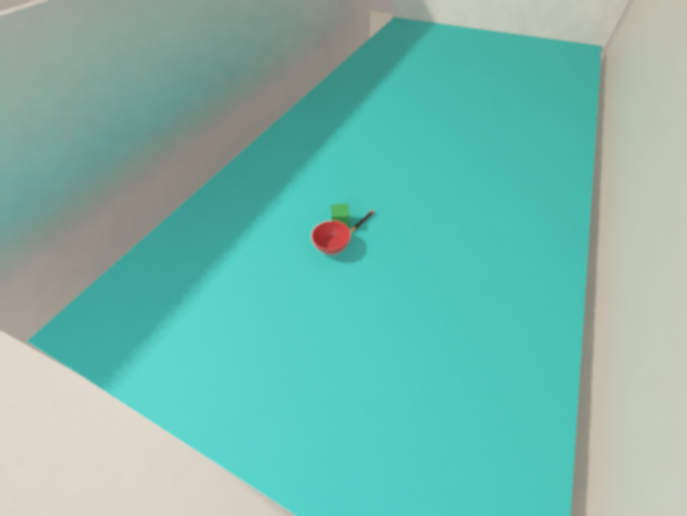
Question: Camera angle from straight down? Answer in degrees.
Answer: 39

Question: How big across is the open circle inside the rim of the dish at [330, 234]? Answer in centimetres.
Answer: 7.5

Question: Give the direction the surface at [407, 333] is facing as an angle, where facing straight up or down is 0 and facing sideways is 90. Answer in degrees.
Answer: 0

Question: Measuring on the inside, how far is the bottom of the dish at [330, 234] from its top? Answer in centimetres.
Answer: 3.1

